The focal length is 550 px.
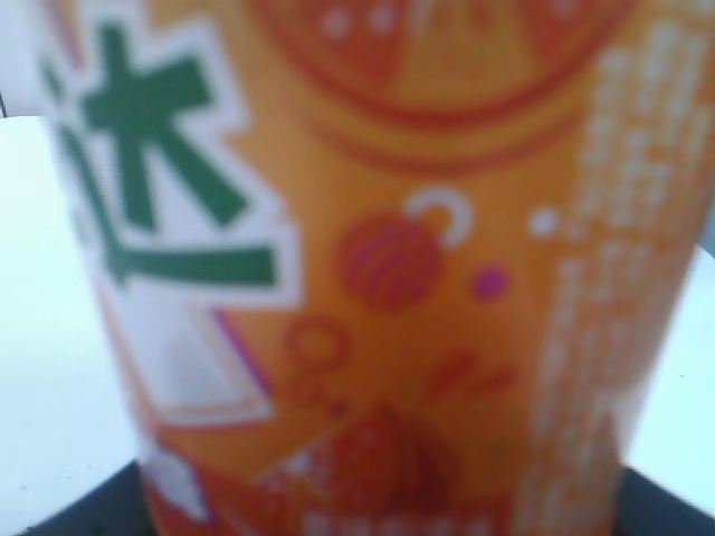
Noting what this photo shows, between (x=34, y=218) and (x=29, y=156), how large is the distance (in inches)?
4.58

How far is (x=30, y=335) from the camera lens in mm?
232

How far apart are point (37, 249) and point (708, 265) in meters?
0.367

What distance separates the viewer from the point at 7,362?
0.217m

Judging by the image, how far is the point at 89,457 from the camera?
0.182 m

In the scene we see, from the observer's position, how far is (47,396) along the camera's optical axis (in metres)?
0.202

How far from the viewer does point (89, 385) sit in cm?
20.8

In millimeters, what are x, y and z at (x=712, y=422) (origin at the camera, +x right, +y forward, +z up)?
(133, 208, -65)

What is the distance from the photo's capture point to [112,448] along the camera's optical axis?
18.5 cm

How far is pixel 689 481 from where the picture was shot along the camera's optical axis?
0.186 meters

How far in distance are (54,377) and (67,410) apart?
0.020 meters

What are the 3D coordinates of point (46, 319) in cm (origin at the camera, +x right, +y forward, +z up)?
(-13.6, 24.2, -3.1)

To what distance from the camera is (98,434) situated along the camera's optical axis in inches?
7.45

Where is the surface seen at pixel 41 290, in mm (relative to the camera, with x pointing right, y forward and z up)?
(-149, 262, -19)

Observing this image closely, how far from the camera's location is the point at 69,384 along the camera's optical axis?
20.9cm
